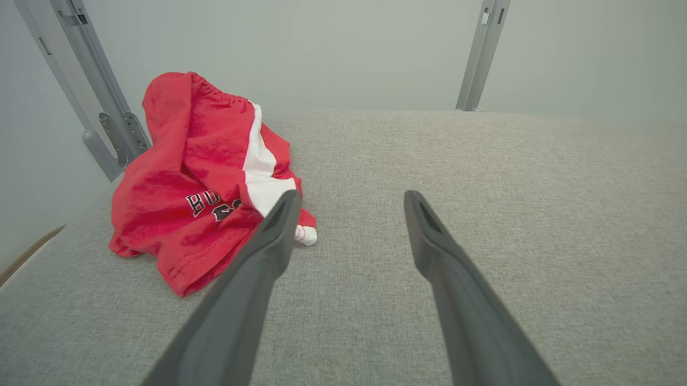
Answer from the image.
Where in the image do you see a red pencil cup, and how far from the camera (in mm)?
no red pencil cup in view
